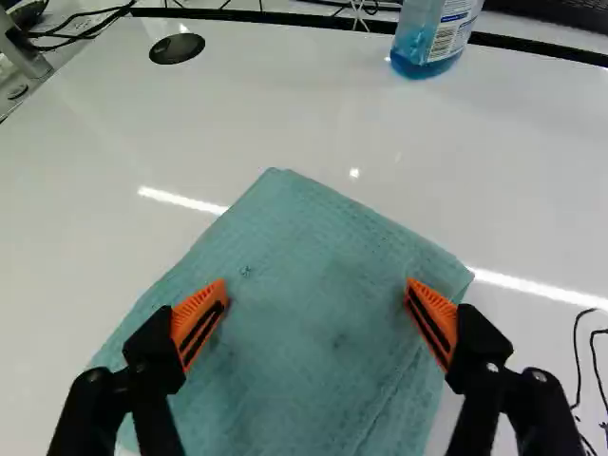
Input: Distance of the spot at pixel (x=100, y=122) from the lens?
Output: 11.2 inches
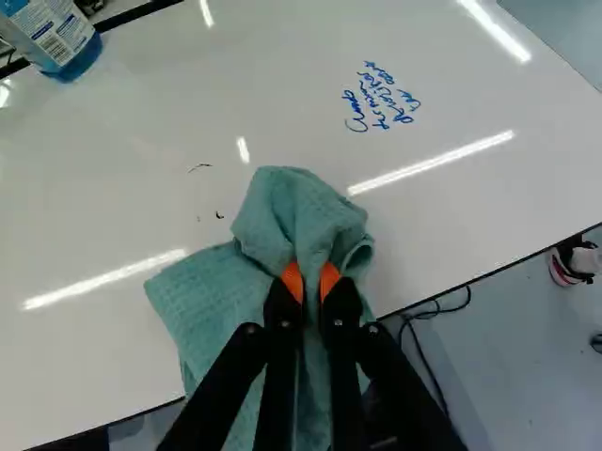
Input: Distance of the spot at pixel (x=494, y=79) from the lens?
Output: 10.6 inches
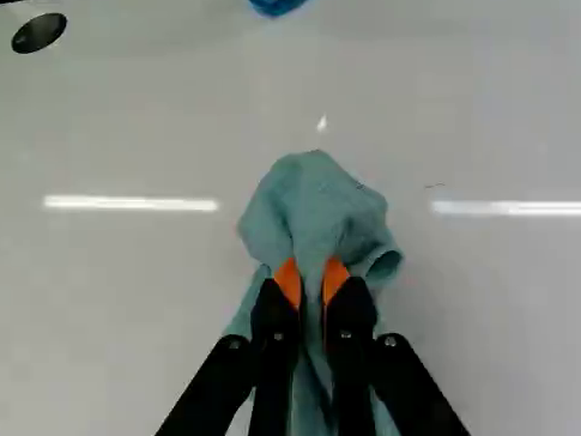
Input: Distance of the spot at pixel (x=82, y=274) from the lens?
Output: 11.0 inches
